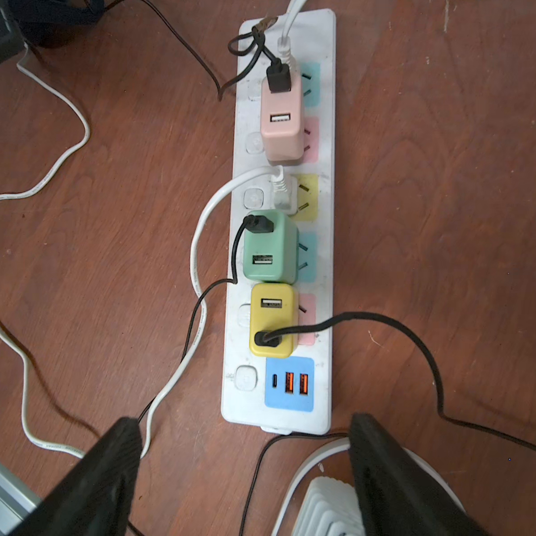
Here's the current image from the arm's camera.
1. Along the image's horizontal axis, which side of the jaws does the pink adapter at pixel 281,120 fall on?
right
2. Compare the green adapter at pixel 270,246 and the white plug at pixel 281,194: which one is farther from the gripper's fingertips?
white plug
3. The pink adapter at pixel 281,120 won't move. To reach it, does the green adapter at pixel 270,246 go up or down in the image?
up
4. Lateral avoidance of the yellow adapter at pixel 272,320: which direction should the gripper move?
left
5. would moving the gripper left put more distance between it and the power strip at pixel 326,223?
yes
6. Relative to the photo, should the pink adapter at pixel 281,120 be pushed down or up so it arrives at the yellow adapter at pixel 272,320?
down
